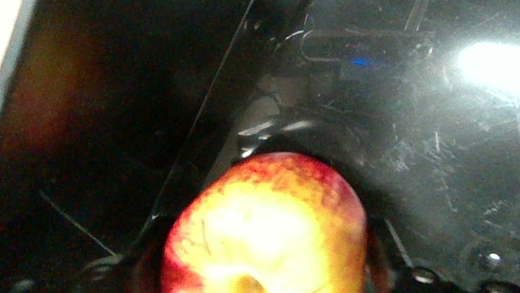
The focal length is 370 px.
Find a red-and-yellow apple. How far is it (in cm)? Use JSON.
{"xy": [265, 241], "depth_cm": 11.1}
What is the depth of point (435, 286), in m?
0.103
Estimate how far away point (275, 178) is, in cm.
12.6
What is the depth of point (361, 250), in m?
0.123
